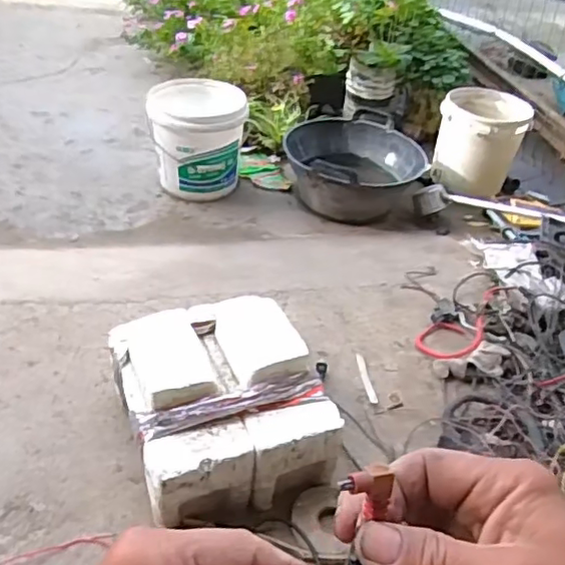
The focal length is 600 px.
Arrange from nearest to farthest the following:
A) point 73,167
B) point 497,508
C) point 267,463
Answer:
point 497,508, point 267,463, point 73,167

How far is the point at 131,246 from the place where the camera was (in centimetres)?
132.6

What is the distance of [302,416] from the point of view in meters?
0.803

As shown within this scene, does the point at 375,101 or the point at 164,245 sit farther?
the point at 375,101

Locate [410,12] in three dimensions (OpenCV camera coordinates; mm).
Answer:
(362, -765, 1713)

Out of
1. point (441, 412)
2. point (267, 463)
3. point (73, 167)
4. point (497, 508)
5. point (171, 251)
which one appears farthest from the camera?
point (73, 167)

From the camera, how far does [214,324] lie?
898 mm

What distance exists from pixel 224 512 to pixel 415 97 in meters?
1.379

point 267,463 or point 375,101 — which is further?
point 375,101

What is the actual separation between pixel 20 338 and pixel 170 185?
63.2cm

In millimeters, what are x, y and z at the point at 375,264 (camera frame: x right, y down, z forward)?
(200, -38, 1303)

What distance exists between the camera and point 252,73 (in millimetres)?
1781

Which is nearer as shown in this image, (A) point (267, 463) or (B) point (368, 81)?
(A) point (267, 463)

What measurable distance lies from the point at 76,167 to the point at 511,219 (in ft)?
3.734

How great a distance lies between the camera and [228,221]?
1.484 m

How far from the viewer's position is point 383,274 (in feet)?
4.180

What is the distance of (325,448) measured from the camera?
2.633 feet

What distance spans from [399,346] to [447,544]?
88.8cm

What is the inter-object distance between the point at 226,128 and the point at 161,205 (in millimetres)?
259

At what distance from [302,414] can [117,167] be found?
3.458 ft

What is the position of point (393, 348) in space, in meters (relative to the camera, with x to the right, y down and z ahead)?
(0.203, 0.120, 1.110)

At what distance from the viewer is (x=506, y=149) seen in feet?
5.093

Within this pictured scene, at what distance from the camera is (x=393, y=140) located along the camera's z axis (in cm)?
162.1
